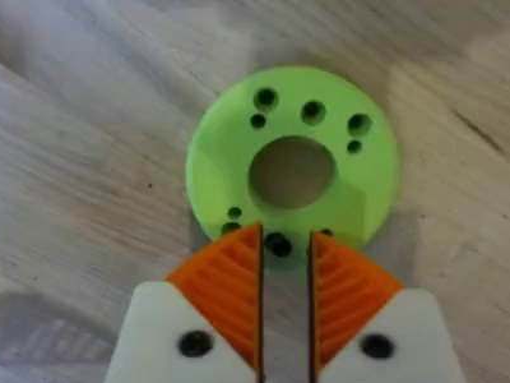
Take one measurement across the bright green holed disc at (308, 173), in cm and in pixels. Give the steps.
Real span: about 9.2 cm
Edges: (202, 121), (388, 213)
Span in the image = sqrt((388 - 202)^2 + (213 - 121)^2) = 208 px
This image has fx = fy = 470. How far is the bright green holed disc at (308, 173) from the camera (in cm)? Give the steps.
Depth = focal length * real span / span in the image = 470 * 9.2 / 208 = 20.8 cm
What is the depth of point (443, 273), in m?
0.233
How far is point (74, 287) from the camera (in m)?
0.228
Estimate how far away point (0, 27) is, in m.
0.184
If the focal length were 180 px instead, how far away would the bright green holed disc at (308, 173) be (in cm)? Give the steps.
Depth = focal length * real span / span in the image = 180 * 9.2 / 208 = 8.0 cm
